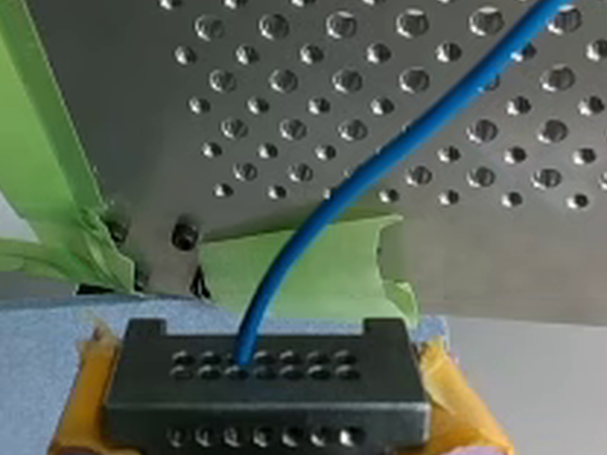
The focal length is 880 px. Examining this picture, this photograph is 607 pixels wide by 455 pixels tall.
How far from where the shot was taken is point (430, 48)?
10.22 inches

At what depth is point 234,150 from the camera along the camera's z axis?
30.4 centimetres

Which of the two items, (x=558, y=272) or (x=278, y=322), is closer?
(x=558, y=272)

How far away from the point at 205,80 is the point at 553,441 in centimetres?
51.3

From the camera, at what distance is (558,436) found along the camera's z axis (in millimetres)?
685

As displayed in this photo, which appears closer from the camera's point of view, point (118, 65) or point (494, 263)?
point (118, 65)

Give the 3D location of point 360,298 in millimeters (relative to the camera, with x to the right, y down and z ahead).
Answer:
(21, 27, 329)

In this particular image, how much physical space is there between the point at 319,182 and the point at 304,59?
0.05 metres

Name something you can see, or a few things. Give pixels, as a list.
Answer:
- blue cable (506, 51)

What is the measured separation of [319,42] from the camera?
26.4 cm

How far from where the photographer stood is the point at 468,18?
0.821 feet

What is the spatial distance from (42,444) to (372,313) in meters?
0.21

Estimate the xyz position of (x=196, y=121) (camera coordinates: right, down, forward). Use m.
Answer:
(-0.036, -0.036, 0.296)

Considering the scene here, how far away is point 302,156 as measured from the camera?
0.30m

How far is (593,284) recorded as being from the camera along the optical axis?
1.068ft

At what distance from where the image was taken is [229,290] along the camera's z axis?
352 mm

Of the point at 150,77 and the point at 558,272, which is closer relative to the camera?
the point at 150,77
